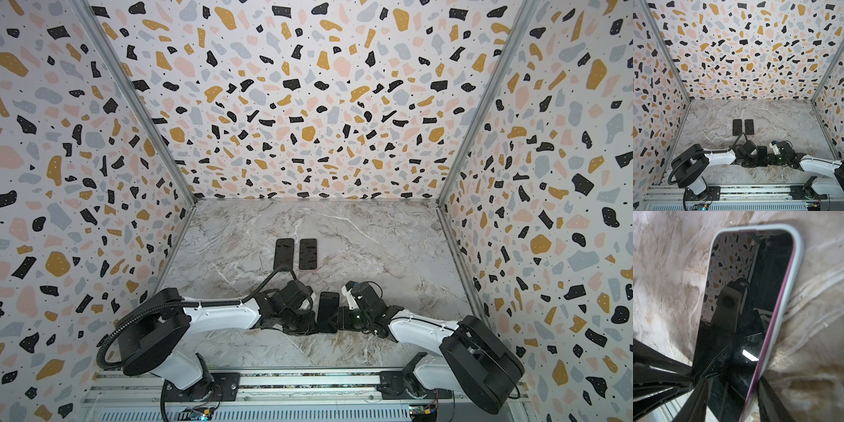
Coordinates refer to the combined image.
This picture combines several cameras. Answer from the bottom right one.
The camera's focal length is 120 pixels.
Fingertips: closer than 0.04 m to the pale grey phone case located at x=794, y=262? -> No
